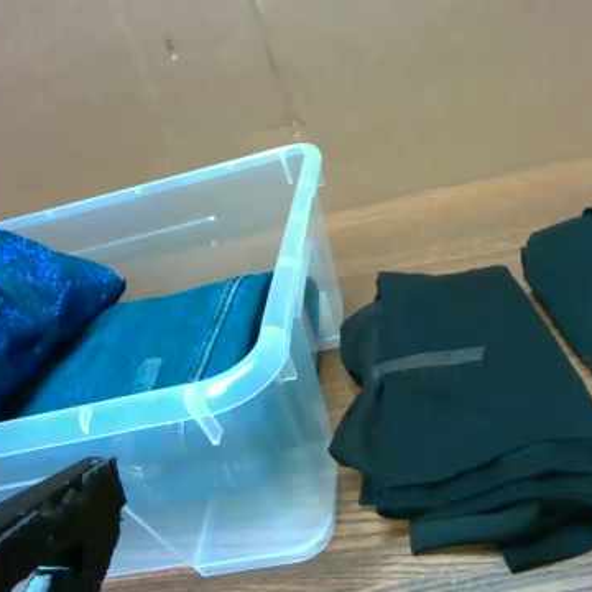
The container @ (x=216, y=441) has a depth from the camera of 0.203m.
Compared with the fingertips, the container sits off to the side by 0.058m to the left.
